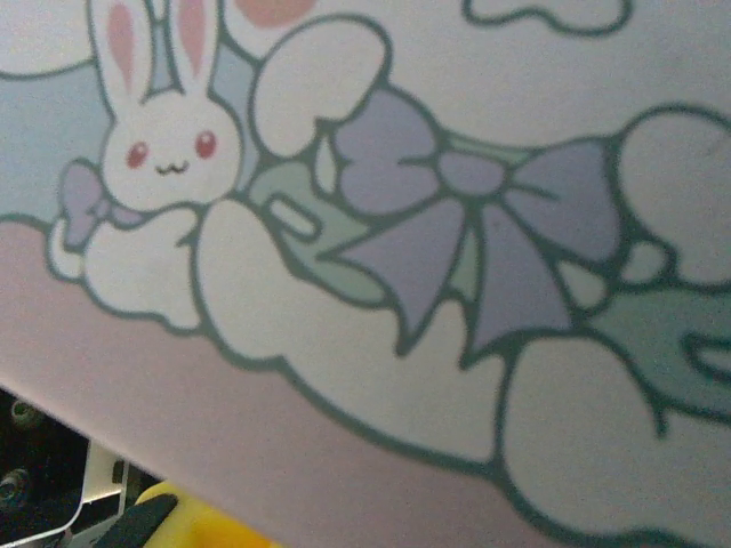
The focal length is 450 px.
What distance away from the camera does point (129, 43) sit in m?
0.068

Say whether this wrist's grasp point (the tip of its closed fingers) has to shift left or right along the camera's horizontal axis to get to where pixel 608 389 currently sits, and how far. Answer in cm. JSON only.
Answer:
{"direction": "right", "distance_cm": 2.6}

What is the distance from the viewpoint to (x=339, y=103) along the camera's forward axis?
59 millimetres

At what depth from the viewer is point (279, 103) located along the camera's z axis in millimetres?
61

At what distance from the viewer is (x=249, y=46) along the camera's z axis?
0.204 ft

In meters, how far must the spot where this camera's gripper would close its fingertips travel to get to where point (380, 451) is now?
0.043

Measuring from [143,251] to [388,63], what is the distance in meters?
0.043

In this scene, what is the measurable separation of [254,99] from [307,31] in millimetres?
12

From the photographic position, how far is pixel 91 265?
65 millimetres

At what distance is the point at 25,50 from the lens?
0.071 metres

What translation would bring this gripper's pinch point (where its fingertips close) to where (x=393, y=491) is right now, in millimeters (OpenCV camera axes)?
(2, -10, -41)

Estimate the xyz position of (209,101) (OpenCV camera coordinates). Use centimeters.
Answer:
(-2.3, -2.5, 6.5)

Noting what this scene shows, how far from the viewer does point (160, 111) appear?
0.220 ft

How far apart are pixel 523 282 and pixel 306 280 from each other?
2.7cm

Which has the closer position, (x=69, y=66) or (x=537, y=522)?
(x=537, y=522)

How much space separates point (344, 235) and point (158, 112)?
3.6 cm

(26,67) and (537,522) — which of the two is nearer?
(537,522)

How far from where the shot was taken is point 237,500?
5.6 centimetres

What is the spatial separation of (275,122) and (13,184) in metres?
0.044

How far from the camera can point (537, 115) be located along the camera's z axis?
5.3 cm

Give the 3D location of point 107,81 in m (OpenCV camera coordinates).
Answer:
(-0.041, -0.031, 0.070)

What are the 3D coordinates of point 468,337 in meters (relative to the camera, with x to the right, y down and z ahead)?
(0.012, 0.008, 0.054)

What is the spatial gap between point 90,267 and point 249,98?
3.4 cm
